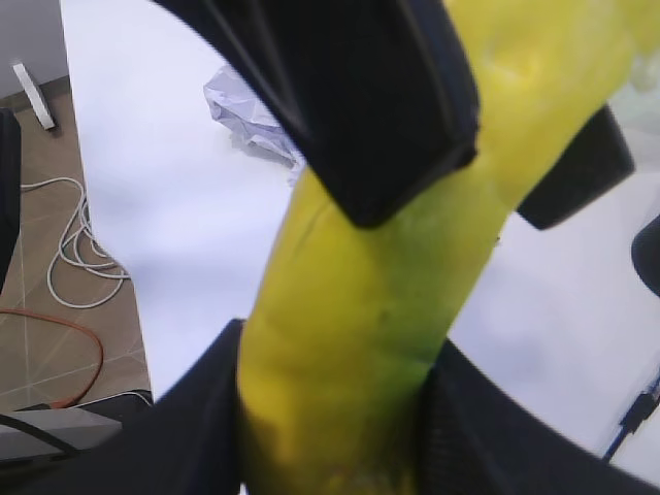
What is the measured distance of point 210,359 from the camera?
96 millimetres

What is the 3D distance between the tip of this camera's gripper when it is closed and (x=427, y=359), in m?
0.040

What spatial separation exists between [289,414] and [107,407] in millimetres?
982

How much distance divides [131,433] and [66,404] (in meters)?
1.169

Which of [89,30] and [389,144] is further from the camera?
[89,30]

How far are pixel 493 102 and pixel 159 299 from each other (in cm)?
37.2

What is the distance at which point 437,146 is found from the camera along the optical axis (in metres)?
0.059

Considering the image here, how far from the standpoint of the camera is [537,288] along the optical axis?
1.354 ft

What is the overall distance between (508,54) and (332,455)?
6.7cm

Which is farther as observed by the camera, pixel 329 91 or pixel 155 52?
pixel 155 52

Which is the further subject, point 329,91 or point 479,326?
point 479,326

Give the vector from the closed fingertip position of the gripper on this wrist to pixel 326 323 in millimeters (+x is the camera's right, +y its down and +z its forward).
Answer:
(0, -11, -45)

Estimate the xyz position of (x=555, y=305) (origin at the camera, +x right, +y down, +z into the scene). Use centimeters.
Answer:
(17.7, 6.2, 40.5)

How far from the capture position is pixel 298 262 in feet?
0.249

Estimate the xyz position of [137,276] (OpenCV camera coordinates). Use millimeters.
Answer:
(-156, 39, 408)

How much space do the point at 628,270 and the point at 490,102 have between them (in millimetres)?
423

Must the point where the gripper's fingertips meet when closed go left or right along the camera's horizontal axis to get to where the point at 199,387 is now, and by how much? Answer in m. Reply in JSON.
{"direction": "left", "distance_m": 0.021}

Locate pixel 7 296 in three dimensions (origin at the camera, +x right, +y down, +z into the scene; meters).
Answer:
(-0.759, 0.160, 1.193)

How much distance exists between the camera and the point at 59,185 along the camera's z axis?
1.347 meters

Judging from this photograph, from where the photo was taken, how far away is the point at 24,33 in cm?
135.5

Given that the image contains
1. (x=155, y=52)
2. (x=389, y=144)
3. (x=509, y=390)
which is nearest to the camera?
(x=389, y=144)

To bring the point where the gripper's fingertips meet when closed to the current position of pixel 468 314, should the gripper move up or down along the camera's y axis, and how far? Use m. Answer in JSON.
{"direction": "down", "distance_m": 0.042}

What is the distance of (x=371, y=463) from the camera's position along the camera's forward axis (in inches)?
3.48

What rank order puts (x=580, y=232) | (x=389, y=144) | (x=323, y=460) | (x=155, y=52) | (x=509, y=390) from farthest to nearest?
(x=155, y=52)
(x=580, y=232)
(x=509, y=390)
(x=323, y=460)
(x=389, y=144)

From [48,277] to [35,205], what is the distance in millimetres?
226

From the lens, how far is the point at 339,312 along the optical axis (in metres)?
0.075

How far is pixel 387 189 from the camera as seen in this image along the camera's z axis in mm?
64
